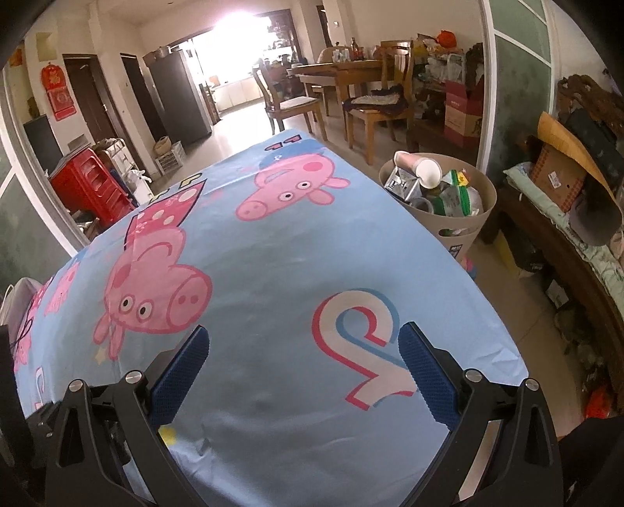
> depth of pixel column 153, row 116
Pixel column 153, row 116 sits about 2.869 m away.
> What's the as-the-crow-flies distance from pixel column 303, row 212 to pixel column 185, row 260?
approx 0.172 m
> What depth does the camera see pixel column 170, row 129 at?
Depth: 3.234 m.
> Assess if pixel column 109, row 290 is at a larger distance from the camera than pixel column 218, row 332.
yes
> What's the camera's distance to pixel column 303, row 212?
I'd estimate 0.305 m.
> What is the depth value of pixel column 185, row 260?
Maybe 0.296 m.
